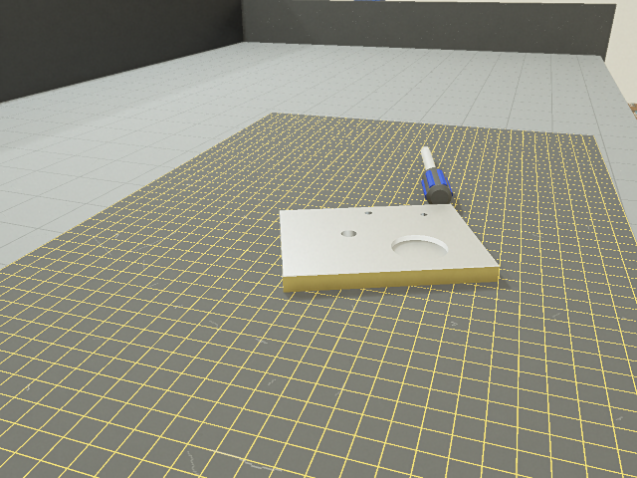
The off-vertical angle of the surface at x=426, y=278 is 0°.
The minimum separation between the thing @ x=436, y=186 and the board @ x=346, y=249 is 0.013 m.
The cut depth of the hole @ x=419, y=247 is 0.004 m.
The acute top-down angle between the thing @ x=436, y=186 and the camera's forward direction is 5°.
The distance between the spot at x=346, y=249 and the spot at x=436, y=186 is 0.121 m.
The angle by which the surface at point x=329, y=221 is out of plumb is 90°.
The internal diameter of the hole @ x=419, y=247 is 0.038 m.
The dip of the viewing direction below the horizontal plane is 26°.
